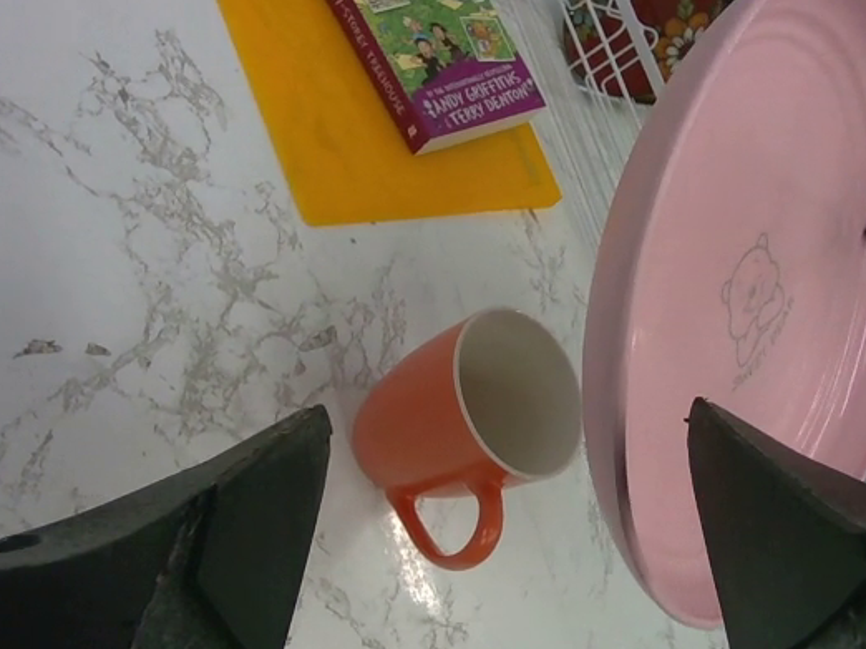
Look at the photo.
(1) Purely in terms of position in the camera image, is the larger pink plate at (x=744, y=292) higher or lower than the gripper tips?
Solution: The larger pink plate at (x=744, y=292) is higher in the camera image.
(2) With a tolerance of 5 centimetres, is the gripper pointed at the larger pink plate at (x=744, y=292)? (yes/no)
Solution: no
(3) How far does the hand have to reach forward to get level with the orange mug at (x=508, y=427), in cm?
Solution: Around 10.0 centimetres to go.
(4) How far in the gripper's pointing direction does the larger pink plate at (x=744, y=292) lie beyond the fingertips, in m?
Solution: The larger pink plate at (x=744, y=292): 0.062 metres.
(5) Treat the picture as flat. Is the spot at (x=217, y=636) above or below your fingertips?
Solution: In the picture, the spot at (x=217, y=636) is below the fingertips.
